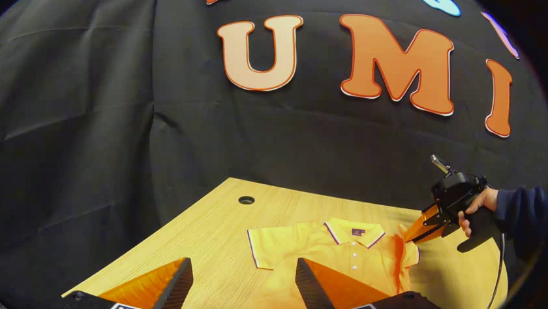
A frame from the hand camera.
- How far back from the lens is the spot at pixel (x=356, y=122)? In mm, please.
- 599 mm
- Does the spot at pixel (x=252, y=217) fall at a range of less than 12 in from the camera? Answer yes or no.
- no
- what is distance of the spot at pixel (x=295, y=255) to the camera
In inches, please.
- 16.7 in
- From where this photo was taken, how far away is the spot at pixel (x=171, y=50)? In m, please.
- 0.652 m
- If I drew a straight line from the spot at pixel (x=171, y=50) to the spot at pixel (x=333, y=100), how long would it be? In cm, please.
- 62.9 cm
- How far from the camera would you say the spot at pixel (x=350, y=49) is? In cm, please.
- 51.1 cm
